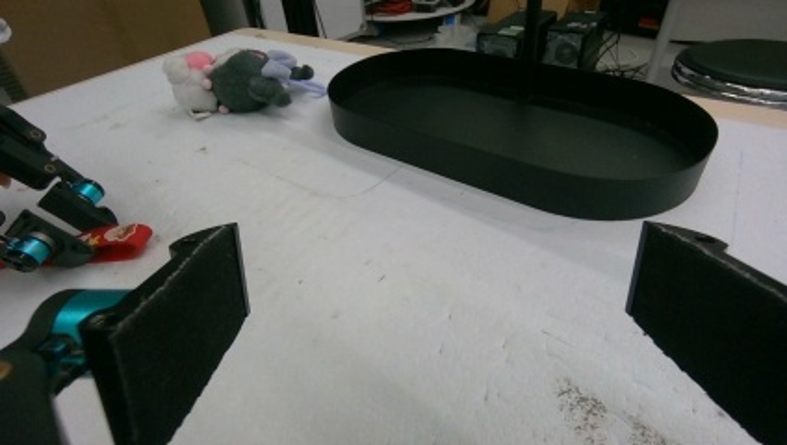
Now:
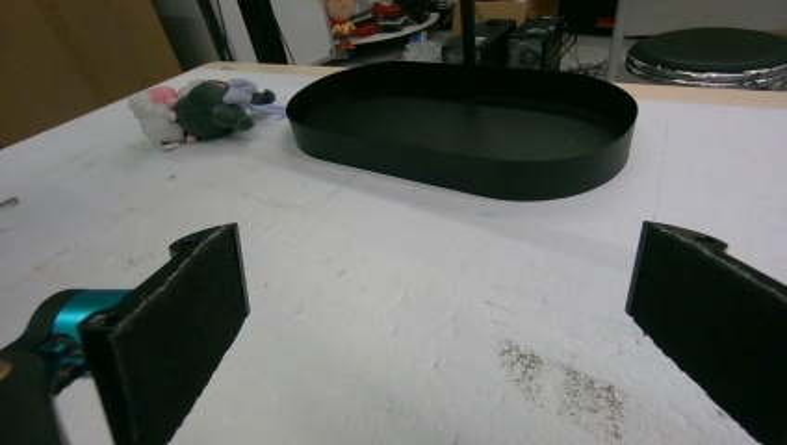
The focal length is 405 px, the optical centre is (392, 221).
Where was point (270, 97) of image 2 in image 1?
[308, 73]
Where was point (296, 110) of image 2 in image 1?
[337, 90]
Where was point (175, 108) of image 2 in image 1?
[210, 76]
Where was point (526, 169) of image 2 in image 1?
[591, 186]
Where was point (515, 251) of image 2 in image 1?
[572, 275]
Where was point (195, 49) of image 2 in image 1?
[225, 10]
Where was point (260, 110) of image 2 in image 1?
[297, 86]
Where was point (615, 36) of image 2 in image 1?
[660, 39]
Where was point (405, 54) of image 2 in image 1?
[436, 36]
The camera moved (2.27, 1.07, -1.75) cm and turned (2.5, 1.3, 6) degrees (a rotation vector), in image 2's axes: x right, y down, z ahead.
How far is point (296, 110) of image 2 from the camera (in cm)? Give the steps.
In image 1: (337, 90)
Lens distortion: small
Without the rotation = (337, 90) rotated by (-2.5, -1.3, -6) degrees = (316, 116)
Shift in x = 316 - 296 = 20 px
Pixels from centre = 316 - 392 = -76 px
Depth = (focal length × move right - pixels from centre × move ahead) / shift = (405 × 2.27 - (-76) × (-1.75)) / 20 = (919.35 - 133) / 20 = 786.35 / 20 = 39.3 cm
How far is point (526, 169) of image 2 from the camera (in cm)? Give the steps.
In image 1: (591, 186)
Lens distortion: small
Without the rotation = (591, 186) rotated by (-2.5, -1.3, -6) degrees = (575, 184)
Shift in x = 575 - 526 = 49 px
Pixels from centre = 575 - 392 = 183 px
Depth = (focal length × move right - pixels from centre × move ahead) / shift = (405 × 2.27 - 183 × (-1.75)) / 49 = (919.35 - (-320.25)) / 49 = 1239.6 / 49 = 25.3 cm
